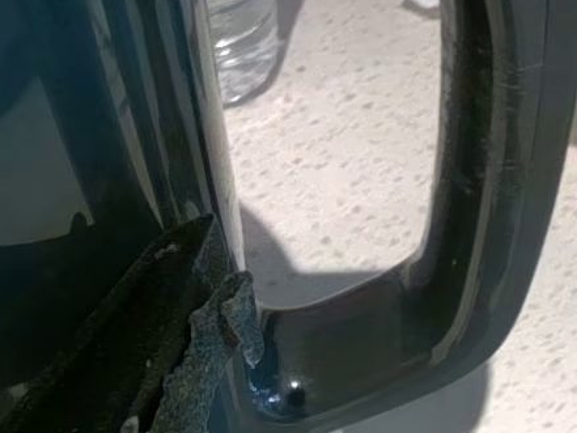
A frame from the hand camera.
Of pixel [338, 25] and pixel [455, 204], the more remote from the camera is pixel [338, 25].
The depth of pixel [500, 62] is 11.0cm.
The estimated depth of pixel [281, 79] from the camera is 35.8cm.
